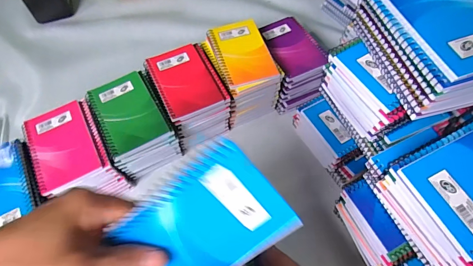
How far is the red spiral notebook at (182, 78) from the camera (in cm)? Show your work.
Opposite edges: (171, 50), (201, 112)
Real size ≈ 10.7 cm
Apparent size = √((201 − 171)² + (112 − 50)²) = 69 px
Focal length ≈ 320 px
Distance from the camera = focal length × real size ÷ apparent size = 320 × 10.7 ÷ 69 = 49.6 cm
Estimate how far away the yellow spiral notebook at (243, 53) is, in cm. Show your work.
Opposite edges: (226, 24), (254, 83)
Real size ≈ 10.5 cm
Apparent size = √((254 − 226)² + (83 − 24)²) = 65 px
Distance from the camera = focal length × real size ÷ apparent size = 320 × 10.5 ÷ 65 = 51.7 cm
